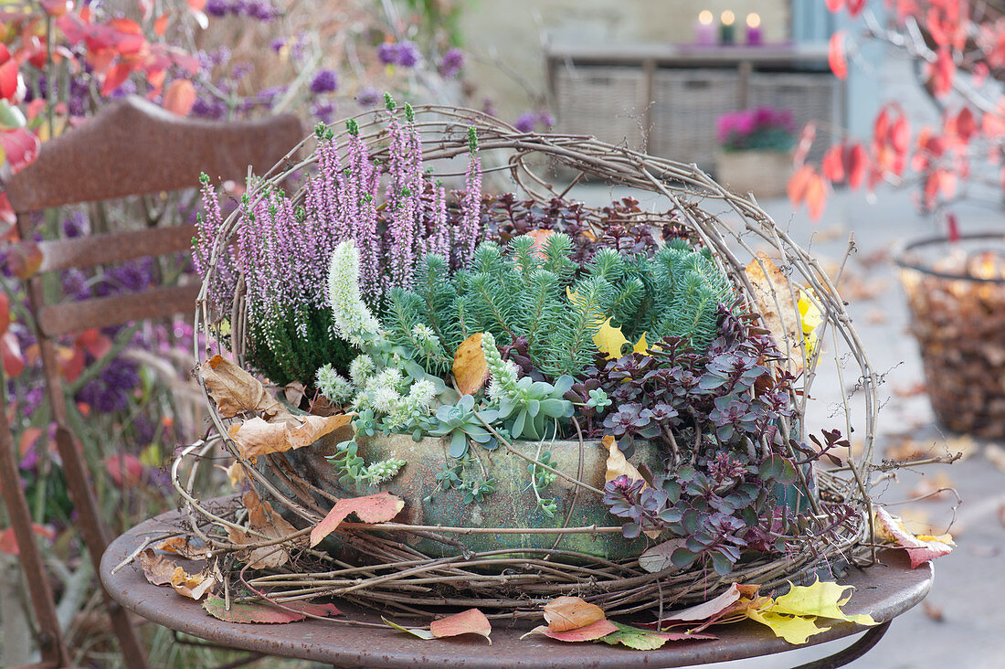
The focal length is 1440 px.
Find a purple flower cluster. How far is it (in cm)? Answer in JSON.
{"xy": [339, 217], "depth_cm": 104.5}
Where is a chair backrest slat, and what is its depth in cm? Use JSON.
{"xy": [113, 248], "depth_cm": 142.4}
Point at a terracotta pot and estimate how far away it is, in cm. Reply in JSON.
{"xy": [495, 503], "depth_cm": 95.0}
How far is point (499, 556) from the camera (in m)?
0.946
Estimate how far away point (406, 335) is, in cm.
101.6
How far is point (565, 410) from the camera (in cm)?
95.8
